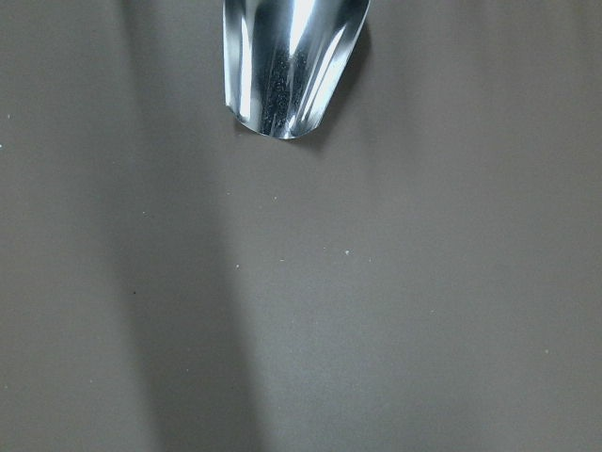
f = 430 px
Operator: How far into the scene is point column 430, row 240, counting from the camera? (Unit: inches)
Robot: The depth is 13.1 in.
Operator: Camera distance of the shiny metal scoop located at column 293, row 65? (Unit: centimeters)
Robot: That's 29.9 cm.
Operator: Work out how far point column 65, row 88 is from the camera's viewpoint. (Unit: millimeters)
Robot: Roughly 322 mm.
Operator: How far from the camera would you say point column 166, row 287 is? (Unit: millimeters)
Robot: 337 mm or so.
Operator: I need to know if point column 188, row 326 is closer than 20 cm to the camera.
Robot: no
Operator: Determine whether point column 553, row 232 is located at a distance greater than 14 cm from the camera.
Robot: yes
